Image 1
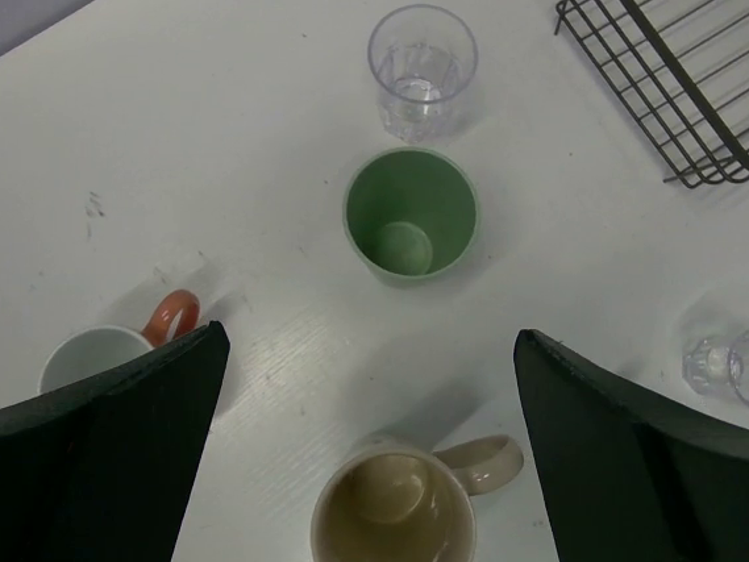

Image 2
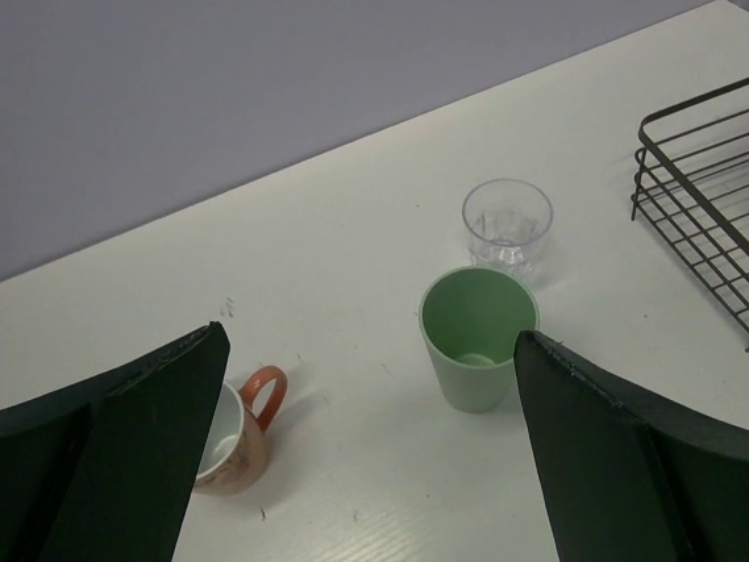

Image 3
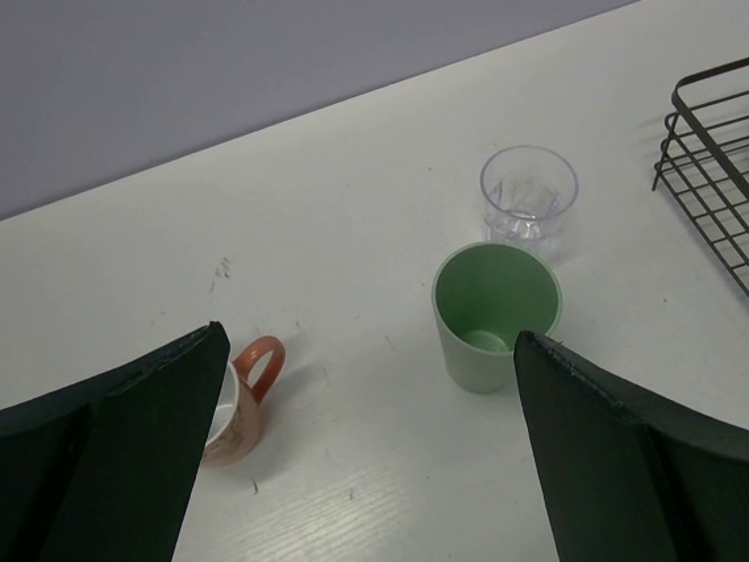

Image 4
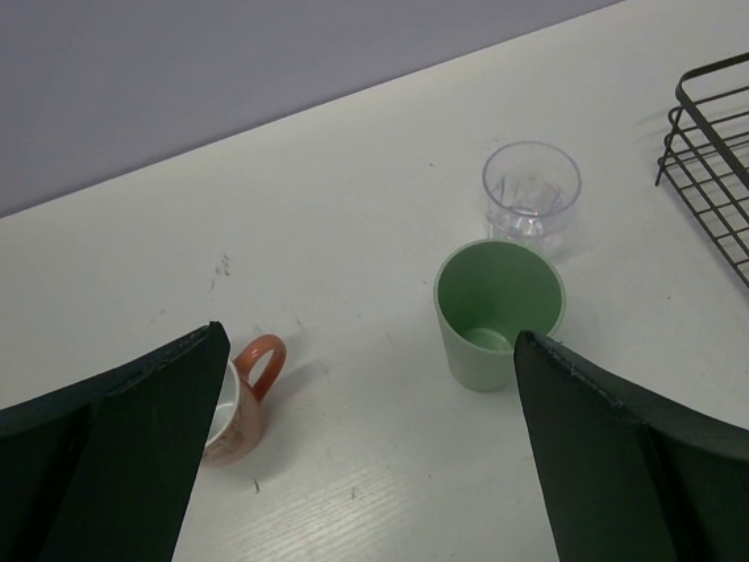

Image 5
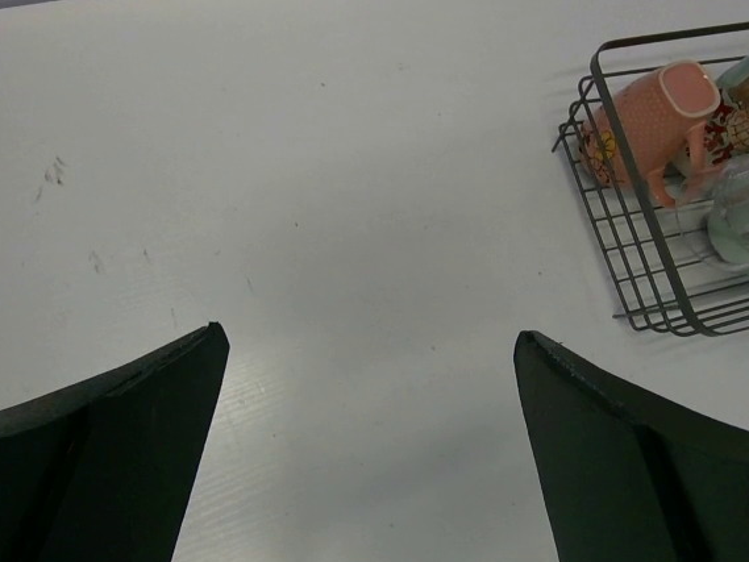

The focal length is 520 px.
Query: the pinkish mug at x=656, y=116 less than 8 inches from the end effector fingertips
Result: no
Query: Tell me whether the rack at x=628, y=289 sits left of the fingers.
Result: no
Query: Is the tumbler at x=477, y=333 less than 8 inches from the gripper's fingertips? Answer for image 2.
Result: no
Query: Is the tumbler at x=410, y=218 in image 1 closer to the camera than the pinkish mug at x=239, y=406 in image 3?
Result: no
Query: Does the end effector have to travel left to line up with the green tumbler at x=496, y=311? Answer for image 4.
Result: no
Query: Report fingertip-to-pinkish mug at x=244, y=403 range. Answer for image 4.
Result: ~9.8 inches
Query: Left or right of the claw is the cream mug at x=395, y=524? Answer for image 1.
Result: right
